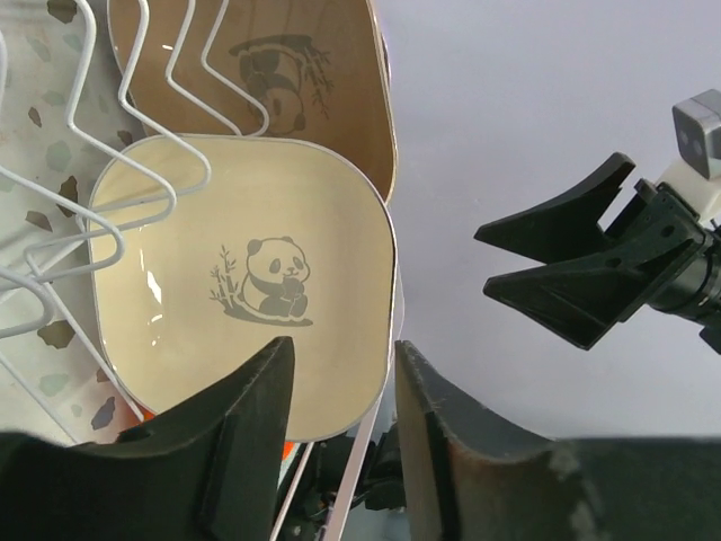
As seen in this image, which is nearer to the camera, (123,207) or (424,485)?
(424,485)

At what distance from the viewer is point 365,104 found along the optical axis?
216mm

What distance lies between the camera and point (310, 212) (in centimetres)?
21.3

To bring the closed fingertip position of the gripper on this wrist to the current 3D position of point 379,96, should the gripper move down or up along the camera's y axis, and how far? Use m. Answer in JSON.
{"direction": "up", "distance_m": 0.110}

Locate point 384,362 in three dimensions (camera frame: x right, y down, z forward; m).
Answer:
(0.008, 0.040, 0.201)

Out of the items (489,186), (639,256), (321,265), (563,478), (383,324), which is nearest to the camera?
(563,478)

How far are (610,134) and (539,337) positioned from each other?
316 millimetres

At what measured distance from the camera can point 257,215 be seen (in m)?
0.221

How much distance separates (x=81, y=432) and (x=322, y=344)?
5.57 inches

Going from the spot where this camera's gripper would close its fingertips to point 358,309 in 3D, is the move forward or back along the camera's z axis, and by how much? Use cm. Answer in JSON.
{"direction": "forward", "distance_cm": 6.0}

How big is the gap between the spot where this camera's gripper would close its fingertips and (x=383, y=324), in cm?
5.2

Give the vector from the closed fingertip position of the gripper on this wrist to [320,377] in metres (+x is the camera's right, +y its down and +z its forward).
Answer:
(-0.016, 0.028, 0.074)

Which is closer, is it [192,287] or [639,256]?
[192,287]

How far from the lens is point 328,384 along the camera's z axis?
219 mm

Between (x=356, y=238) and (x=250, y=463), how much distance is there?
0.406 ft

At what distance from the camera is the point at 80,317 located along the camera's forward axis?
233 millimetres

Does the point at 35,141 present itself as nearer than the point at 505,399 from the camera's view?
Yes

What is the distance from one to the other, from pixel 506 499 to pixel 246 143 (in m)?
0.182

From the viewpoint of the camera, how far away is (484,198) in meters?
0.614

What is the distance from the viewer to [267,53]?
222 millimetres

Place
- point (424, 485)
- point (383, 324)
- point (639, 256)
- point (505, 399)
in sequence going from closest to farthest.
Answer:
1. point (424, 485)
2. point (383, 324)
3. point (639, 256)
4. point (505, 399)

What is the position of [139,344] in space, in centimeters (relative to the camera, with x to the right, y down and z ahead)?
(-12.1, 3.7, 23.1)

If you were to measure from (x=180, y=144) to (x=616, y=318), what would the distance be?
10.79 inches

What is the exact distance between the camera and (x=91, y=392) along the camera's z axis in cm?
24.0

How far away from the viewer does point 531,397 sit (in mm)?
755

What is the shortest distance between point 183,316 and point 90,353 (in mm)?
55

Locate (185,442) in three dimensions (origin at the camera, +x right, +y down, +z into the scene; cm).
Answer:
(-2.8, 2.5, 6.6)
